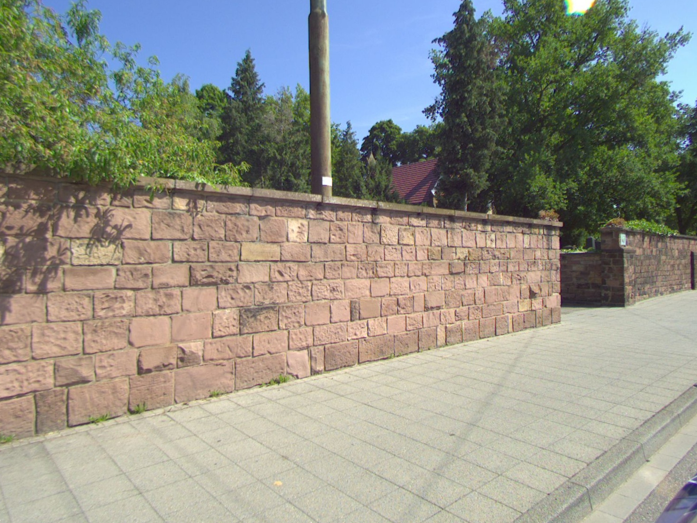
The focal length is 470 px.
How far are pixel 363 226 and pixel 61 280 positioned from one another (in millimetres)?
3340

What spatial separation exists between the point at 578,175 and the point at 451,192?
570 inches

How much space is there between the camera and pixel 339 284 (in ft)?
18.0

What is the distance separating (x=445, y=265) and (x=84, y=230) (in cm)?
482

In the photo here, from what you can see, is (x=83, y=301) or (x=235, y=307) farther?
(x=235, y=307)

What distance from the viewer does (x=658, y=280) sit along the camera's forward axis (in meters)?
15.1

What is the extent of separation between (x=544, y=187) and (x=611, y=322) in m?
17.6

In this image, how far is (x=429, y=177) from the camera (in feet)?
162

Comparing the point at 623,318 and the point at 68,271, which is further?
the point at 623,318

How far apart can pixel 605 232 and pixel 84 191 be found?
13.2 m

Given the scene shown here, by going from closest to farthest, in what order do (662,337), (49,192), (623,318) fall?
(49,192), (662,337), (623,318)

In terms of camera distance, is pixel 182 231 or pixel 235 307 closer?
pixel 182 231

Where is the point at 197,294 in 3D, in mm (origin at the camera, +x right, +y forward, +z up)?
(-1397, 4270, -294)

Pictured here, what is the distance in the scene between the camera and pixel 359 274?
18.7 feet

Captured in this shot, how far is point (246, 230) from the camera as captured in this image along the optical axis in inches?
183

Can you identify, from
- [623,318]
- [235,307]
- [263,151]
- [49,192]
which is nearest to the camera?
[49,192]

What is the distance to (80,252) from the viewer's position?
3.59m

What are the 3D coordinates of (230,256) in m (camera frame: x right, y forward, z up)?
(-1.15, 4.50, 0.05)

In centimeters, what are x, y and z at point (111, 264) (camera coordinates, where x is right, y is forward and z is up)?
(-196, 377, -2)

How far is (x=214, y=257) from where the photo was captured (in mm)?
4394

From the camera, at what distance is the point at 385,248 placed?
6015mm

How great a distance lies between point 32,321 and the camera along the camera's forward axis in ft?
11.1

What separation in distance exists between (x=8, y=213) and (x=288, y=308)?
2.63 m
